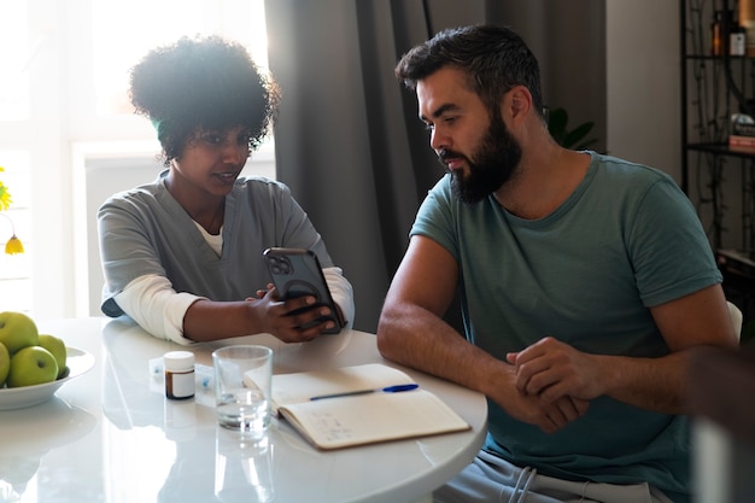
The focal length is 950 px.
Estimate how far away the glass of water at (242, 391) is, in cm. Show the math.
Opposite edges: (243, 344), (243, 435)
Physical span parallel to the image plane ≈ 11.7 cm
Span in the image = 435 − 344 = 91 px
Depth = focal length × physical span ÷ span in the image = 950 × 11.7 ÷ 91 = 122.1 cm
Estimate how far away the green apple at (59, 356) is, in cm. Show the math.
Opposite edges: (40, 334), (64, 376)
Physical span parallel to the image plane ≈ 6.8 cm
Span in the image = √((64 − 40)² + (376 − 334)²) = 48 px
Depth = focal length × physical span ÷ span in the image = 950 × 6.8 ÷ 48 = 134.6 cm
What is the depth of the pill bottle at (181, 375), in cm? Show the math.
Opposite edges: (178, 350), (180, 400)
Physical span parallel to the image plane ≈ 6.9 cm
Span in the image = √((180 − 178)² + (400 − 350)²) = 50 px
Depth = focal length × physical span ÷ span in the image = 950 × 6.9 ÷ 50 = 131.1 cm
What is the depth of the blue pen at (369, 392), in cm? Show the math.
Opposite edges: (311, 397), (418, 386)
Physical span parallel to the image plane ≈ 15.3 cm
Span in the image = √((418 − 311)² + (397 − 386)²) = 108 px
Depth = focal length × physical span ÷ span in the image = 950 × 15.3 ÷ 108 = 134.6 cm
